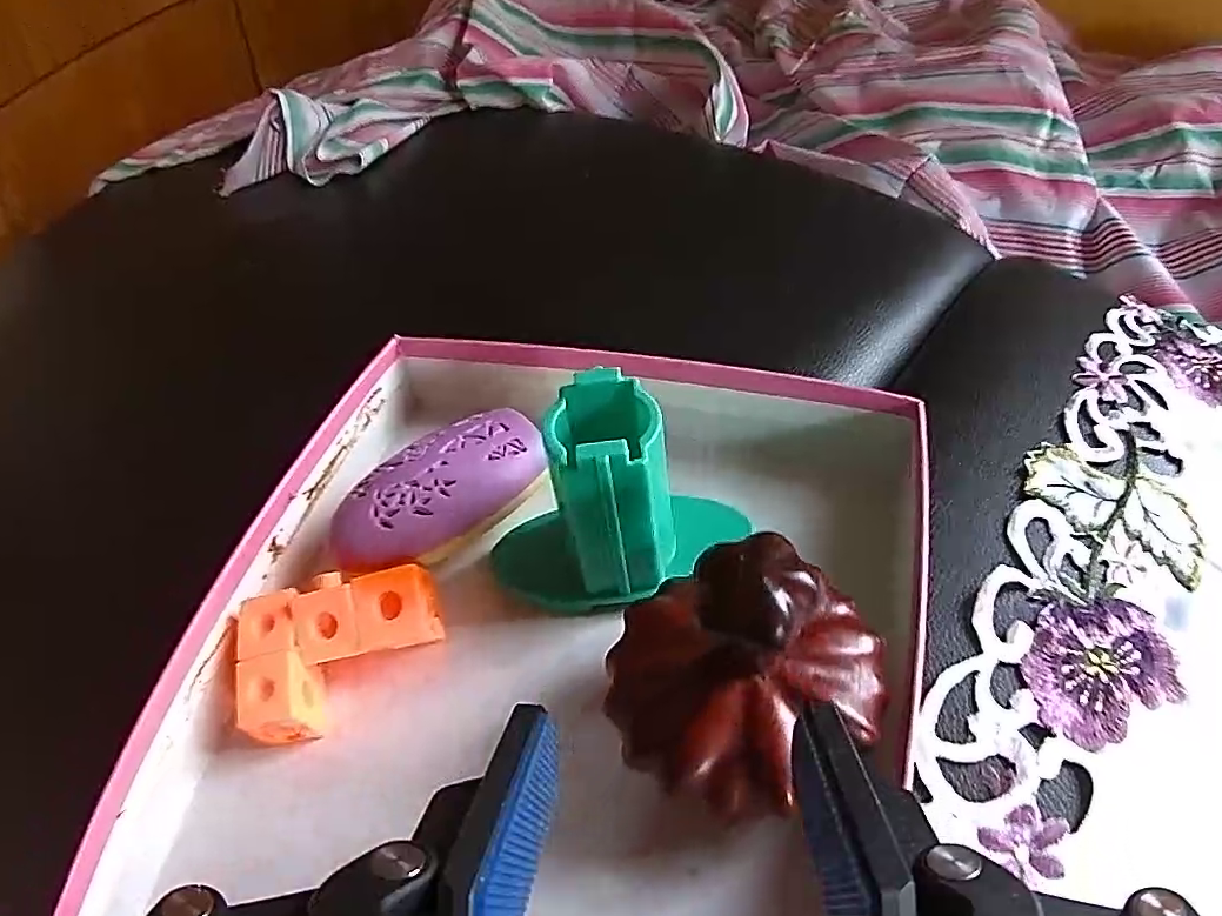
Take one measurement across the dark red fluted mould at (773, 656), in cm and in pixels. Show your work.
Actual size: about 5.9 cm
Opposite edges: (637, 768), (847, 597)
Size in the image = sqrt((847 - 637)^2 + (768 - 597)^2) = 271 px
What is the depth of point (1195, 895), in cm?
14.4
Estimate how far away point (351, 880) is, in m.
0.07
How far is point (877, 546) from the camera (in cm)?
20.8
